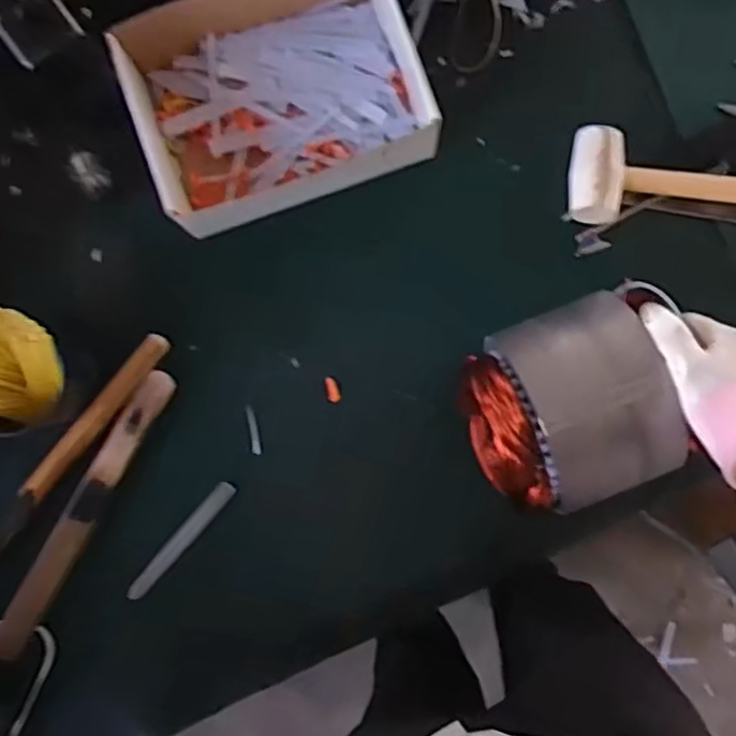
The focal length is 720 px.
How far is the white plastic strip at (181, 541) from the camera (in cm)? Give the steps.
Opposite edges: (231, 484), (129, 599)
True size ≈ 13.9 cm
Size in pixels = √((231 − 129)² + (599 − 484)²) = 154 px
Distance from the camera = focal length × true size ÷ size in pixels = 720 × 13.9 ÷ 154 = 65.0 cm
